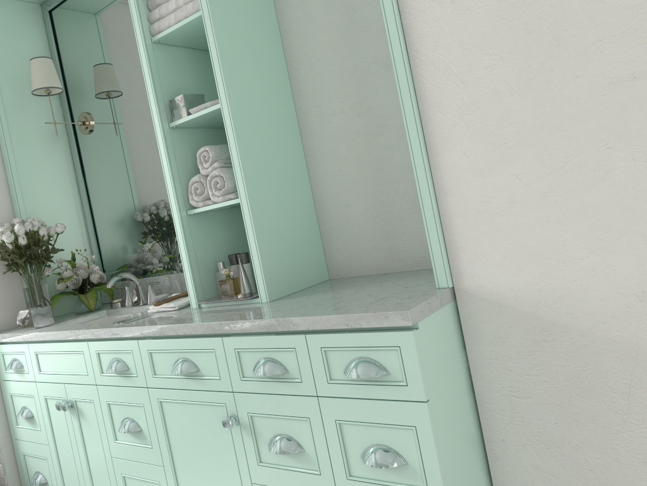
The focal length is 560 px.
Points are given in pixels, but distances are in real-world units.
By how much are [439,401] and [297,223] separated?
112cm

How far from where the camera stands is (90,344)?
2.65 meters

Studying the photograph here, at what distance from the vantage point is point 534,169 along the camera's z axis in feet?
5.42

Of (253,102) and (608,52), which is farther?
(253,102)

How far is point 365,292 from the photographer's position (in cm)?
208

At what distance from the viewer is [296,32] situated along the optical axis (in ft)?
8.54

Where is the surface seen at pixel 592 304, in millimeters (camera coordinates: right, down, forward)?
(774, 245, 1608)

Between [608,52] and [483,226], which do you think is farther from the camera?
[483,226]

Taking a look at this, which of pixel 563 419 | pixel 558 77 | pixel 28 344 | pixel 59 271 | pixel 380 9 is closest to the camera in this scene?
pixel 558 77

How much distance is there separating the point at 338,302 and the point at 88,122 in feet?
8.06

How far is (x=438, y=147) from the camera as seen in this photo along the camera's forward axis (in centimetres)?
182

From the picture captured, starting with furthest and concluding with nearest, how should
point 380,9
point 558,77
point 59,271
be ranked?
point 59,271
point 380,9
point 558,77

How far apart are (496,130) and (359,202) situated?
0.92 metres

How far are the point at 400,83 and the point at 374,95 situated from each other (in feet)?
1.86

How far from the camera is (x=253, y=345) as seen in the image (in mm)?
2009

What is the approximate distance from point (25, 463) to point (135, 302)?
1120 mm

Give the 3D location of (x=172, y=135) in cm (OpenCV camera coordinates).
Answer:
(-71, -39, 262)

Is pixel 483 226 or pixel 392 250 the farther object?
pixel 392 250

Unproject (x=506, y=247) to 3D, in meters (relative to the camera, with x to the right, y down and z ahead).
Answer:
(0.57, 0.09, 1.73)

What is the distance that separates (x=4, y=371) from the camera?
10.6 feet

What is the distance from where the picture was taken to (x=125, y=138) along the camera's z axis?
346 cm

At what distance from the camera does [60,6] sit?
12.1 ft

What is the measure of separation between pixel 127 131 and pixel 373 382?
7.94 ft
